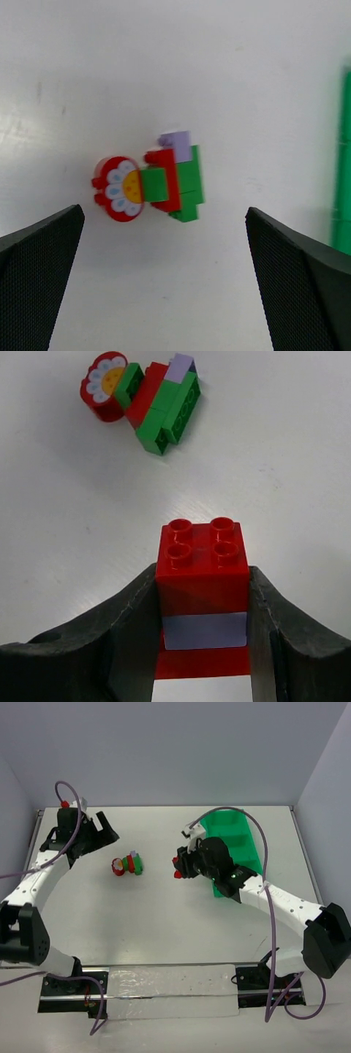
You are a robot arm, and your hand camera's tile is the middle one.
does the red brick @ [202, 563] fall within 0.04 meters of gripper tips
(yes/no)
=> yes
